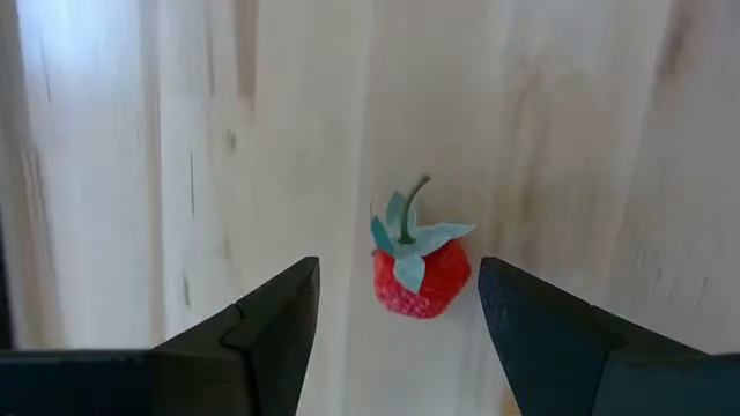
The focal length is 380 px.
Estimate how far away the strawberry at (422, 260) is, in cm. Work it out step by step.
Actual span ≈ 3.6 cm
Opposite edges: (386, 219), (454, 296)
Span in the image = sqrt((454 - 386)^2 + (296 - 219)^2) = 103 px
Distance = focal length * actual span / span in the image = 380 * 3.6 / 103 = 13.3 cm
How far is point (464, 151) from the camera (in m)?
0.130
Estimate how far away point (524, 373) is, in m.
0.082
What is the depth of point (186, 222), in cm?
16.5
